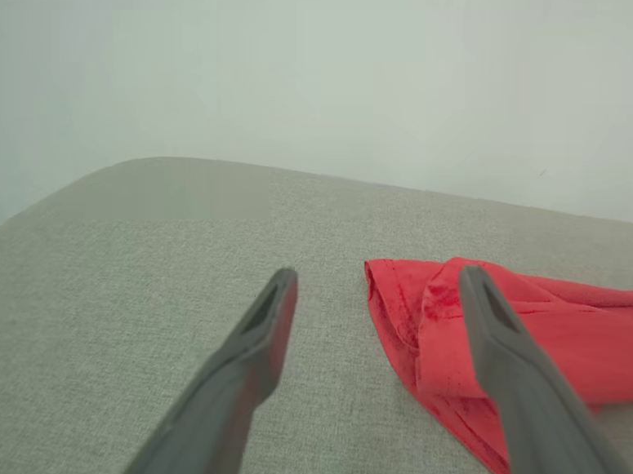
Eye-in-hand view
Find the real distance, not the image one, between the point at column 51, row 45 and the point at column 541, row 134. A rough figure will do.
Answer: About 77 cm apart.
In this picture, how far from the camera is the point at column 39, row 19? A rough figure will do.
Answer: It's roughly 65 cm from the lens.
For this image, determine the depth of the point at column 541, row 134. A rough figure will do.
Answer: 59 cm.
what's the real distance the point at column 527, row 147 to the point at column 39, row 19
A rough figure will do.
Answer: The distance is about 77 cm.
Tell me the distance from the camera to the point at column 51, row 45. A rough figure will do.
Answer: Somewhere near 67 cm.
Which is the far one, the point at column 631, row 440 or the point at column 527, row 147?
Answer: My answer is the point at column 527, row 147.
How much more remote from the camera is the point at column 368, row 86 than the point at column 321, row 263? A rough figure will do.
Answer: Approximately 30 cm.
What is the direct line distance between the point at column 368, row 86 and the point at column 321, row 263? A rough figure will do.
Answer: My estimate is 40 cm.
